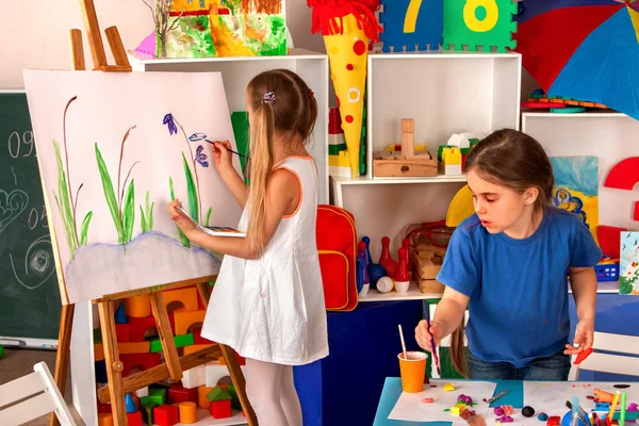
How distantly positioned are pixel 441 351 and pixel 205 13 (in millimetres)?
1455

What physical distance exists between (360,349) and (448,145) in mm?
800

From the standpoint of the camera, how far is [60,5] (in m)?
3.61

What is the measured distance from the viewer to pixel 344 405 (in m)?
2.88

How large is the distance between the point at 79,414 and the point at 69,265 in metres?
1.12

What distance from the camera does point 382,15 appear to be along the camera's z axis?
2.88 m

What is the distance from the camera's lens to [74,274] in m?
2.30

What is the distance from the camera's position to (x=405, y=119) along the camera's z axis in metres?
2.82

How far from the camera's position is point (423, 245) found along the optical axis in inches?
120

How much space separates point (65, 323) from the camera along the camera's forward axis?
8.29 feet

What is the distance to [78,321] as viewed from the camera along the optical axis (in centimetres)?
306

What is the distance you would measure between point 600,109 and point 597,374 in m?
0.92

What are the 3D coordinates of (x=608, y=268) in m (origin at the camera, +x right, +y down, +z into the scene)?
(1.04, 0.20, 2.99)

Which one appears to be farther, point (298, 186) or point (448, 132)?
point (448, 132)

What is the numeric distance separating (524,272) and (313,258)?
0.65 meters

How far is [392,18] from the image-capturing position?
2883mm

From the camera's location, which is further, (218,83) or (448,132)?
(448,132)

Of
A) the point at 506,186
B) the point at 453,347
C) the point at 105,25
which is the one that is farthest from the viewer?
the point at 105,25

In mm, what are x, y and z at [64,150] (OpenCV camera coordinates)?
(-695, -170, 2270)

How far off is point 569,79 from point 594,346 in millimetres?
1100

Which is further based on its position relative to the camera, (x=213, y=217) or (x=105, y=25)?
(x=105, y=25)

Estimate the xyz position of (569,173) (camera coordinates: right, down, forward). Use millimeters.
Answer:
(931, -149, 3107)

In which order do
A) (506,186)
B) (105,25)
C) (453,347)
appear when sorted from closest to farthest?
(506,186) → (453,347) → (105,25)
